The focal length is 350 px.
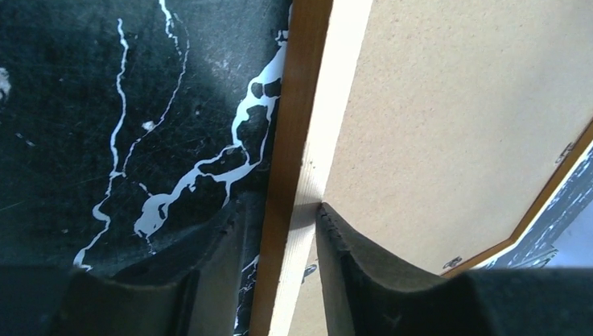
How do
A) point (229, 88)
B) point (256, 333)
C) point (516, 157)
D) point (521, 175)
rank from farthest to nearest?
1. point (521, 175)
2. point (516, 157)
3. point (256, 333)
4. point (229, 88)

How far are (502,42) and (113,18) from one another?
17.0 cm

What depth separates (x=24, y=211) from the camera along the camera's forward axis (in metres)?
0.102

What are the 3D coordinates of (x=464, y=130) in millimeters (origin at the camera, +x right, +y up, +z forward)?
(96, 21, 201)

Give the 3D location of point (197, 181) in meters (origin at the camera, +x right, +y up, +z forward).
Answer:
(-0.037, -0.005, 0.131)

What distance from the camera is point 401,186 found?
0.198m

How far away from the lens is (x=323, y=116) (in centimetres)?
11.9

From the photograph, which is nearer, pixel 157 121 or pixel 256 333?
pixel 157 121

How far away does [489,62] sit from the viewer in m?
0.174

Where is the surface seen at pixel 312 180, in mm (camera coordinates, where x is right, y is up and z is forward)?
(6, -5, 136)

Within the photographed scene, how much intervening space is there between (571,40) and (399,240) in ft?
0.520

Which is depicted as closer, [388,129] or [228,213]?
[228,213]

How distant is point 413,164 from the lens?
0.191 meters

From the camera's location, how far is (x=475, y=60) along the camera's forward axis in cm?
16.7

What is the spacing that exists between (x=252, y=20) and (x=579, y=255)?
2.733 ft

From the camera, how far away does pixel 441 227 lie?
26.8cm

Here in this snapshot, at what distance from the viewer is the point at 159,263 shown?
0.079 m

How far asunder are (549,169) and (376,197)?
0.796ft

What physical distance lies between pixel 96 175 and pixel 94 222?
0.80 inches

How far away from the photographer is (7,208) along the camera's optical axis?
0.098m

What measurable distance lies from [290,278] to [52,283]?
0.148 m

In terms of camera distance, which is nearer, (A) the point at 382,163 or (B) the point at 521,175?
(A) the point at 382,163

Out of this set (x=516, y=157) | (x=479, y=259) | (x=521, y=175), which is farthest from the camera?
(x=479, y=259)
